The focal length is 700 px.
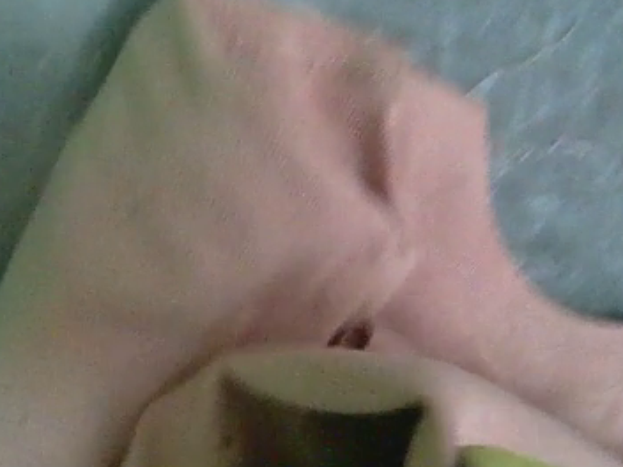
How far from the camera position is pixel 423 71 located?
14.2 cm

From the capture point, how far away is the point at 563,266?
0.646ft

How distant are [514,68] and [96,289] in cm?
10.3

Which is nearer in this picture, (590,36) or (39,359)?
(39,359)

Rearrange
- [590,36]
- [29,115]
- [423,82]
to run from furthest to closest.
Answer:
1. [590,36]
2. [423,82]
3. [29,115]

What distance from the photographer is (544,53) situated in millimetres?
159

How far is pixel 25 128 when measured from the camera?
0.342 ft

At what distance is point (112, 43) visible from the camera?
4.18 inches

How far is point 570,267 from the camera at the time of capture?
0.655 ft

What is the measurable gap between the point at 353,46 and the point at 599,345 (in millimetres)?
139

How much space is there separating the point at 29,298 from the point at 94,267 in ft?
0.037

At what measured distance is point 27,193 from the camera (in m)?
0.108

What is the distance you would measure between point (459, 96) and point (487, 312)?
0.189 feet

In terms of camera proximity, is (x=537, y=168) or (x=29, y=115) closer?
(x=29, y=115)

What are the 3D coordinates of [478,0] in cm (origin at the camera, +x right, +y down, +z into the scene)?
(3.4, -4.8, 14.2)

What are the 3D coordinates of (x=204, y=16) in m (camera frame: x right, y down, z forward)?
(-0.017, -0.034, 0.108)

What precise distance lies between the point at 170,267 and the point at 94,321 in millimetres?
15

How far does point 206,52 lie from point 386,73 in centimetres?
3.8

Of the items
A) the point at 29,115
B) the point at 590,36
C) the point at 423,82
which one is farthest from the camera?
the point at 590,36

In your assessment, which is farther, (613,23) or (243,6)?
(613,23)

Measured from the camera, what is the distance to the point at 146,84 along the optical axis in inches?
4.23

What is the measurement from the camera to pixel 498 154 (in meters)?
0.164

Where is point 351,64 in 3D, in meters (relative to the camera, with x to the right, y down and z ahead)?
(0.007, -0.031, 0.127)
